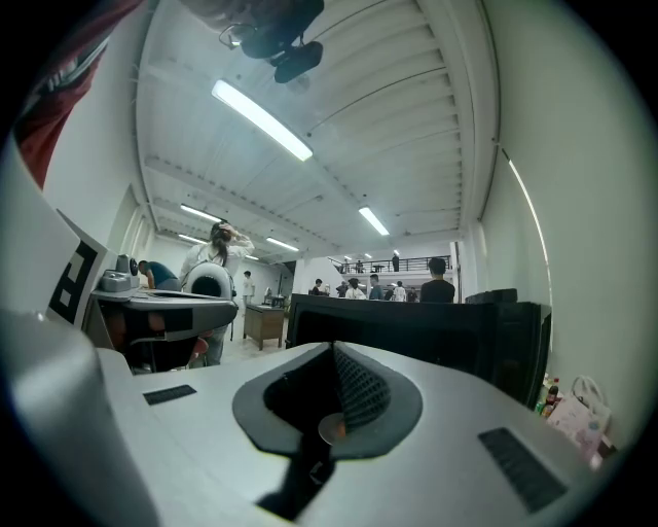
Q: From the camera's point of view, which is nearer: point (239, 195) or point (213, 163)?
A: point (213, 163)
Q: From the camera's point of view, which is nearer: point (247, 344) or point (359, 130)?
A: point (359, 130)
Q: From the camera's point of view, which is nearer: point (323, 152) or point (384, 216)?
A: point (323, 152)
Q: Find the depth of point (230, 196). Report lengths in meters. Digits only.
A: 2.95
